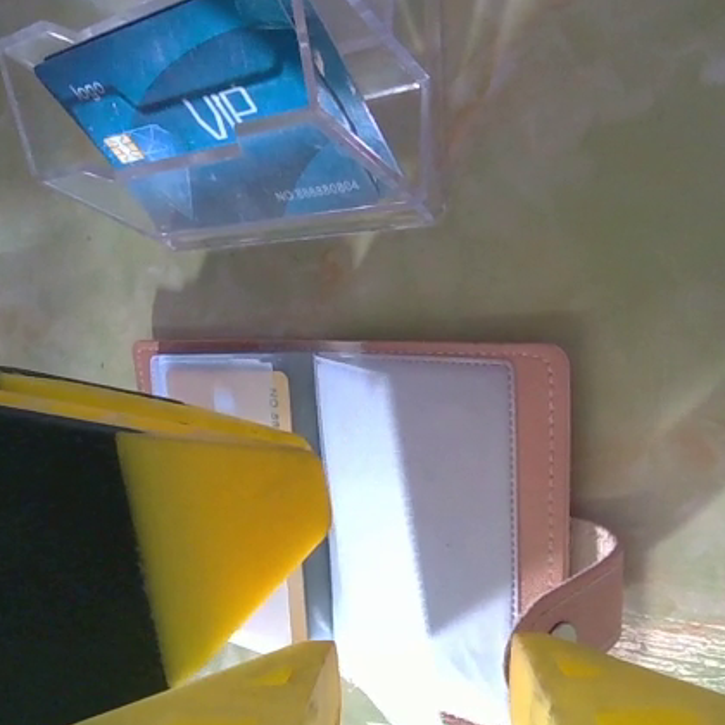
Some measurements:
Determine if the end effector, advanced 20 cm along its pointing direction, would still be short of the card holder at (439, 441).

No

